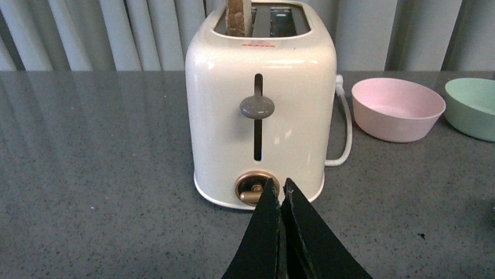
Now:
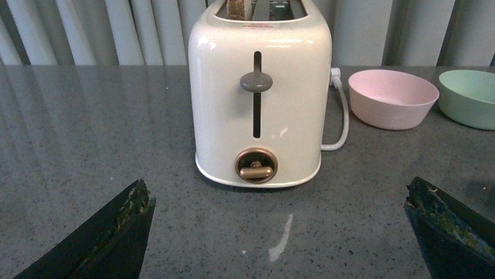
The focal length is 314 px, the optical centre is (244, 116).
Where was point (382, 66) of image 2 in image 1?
[385, 71]
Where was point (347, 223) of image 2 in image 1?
[351, 248]
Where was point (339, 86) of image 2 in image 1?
[341, 94]
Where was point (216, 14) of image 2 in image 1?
[215, 28]
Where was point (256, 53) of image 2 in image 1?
[256, 75]
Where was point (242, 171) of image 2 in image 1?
[242, 195]
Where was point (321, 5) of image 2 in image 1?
[322, 8]
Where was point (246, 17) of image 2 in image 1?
[246, 30]
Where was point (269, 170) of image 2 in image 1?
hidden
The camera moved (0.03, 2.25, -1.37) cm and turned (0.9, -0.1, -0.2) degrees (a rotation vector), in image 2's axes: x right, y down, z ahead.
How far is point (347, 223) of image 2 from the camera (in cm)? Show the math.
Same point in image 1: (351, 248)
Lens distortion: small
With the camera's turn undone = (351, 248) rotated by (-0.9, 0.1, 0.2) degrees = (352, 254)
Parallax in y = 254 − 223 = 31 px
Pixels from centre = 254 − 116 = 138 px
Depth = (focal length × move down − pixels from centre × move ahead) / parallax = (314 × 2.25 − 138 × (-1.37)) / 31 = (706.5 − (-189.06)) / 31 = 895.56 / 31 = 28.9 cm
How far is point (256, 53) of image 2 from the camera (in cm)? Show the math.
Same point in image 1: (256, 75)
Lens distortion: small
With the camera's turn undone = (256, 75) rotated by (-0.9, 0.1, 0.2) degrees = (257, 80)
Parallax in y = 80 − 53 = 27 px
Pixels from centre = 80 − 116 = -36 px
Depth = (focal length × move down − pixels from centre × move ahead) / parallax = (314 × 2.25 − (-36) × (-1.37)) / 27 = (706.5 − 49.32) / 27 = 657.18 / 27 = 24.3 cm
